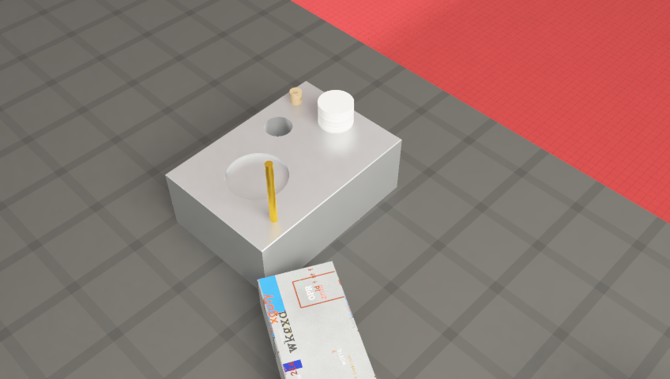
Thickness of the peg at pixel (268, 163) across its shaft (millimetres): 5 millimeters
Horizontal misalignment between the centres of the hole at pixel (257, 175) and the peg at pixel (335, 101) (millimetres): 75 millimeters
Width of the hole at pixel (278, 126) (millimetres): 20 millimeters
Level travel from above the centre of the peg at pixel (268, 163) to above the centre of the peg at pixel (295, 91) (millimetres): 113 millimeters
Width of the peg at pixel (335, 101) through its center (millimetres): 25 millimeters
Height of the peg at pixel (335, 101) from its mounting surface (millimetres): 18 millimeters
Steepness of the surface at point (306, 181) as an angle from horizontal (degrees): 0°
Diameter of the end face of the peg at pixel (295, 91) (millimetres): 9 millimeters
